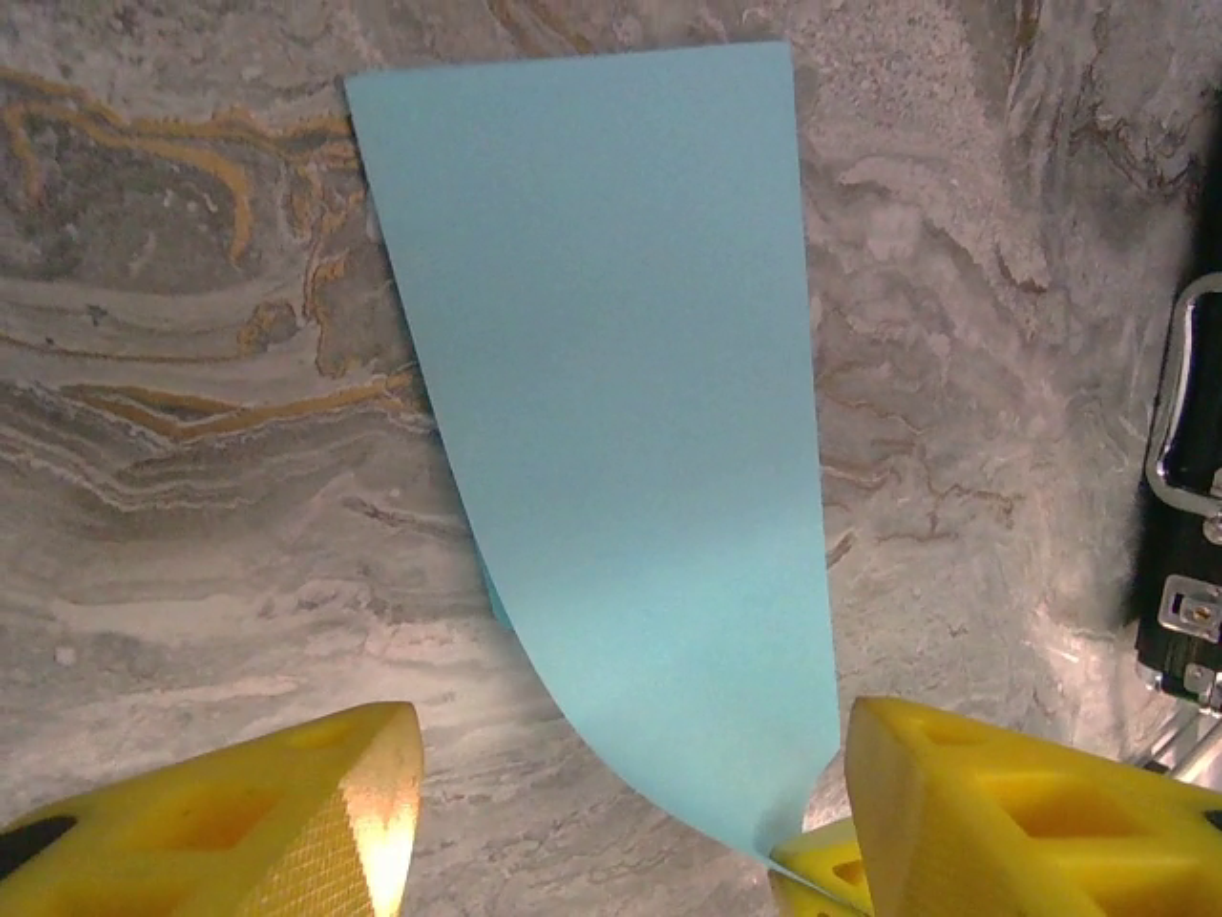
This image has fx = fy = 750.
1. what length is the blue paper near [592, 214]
158mm, roughly.
